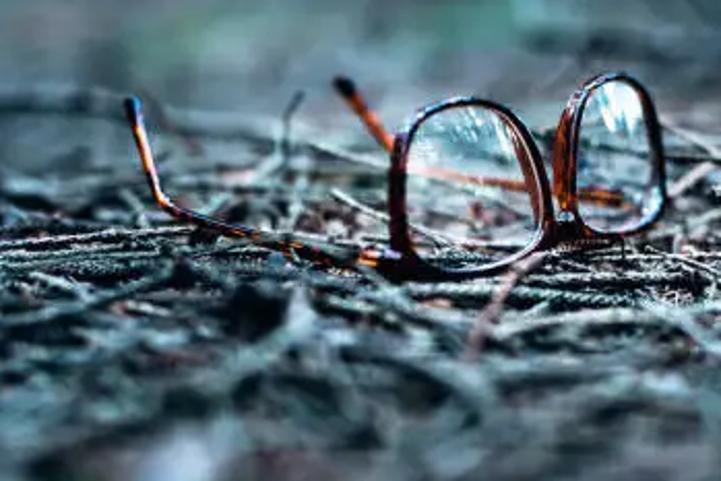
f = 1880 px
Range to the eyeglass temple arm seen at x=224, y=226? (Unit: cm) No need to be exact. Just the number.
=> 50
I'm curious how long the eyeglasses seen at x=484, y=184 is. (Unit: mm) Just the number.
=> 141
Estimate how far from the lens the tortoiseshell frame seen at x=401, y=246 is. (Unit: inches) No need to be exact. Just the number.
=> 19
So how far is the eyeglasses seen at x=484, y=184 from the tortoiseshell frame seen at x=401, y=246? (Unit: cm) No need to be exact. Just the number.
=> 9
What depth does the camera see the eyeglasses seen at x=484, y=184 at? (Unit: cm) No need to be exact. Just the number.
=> 56
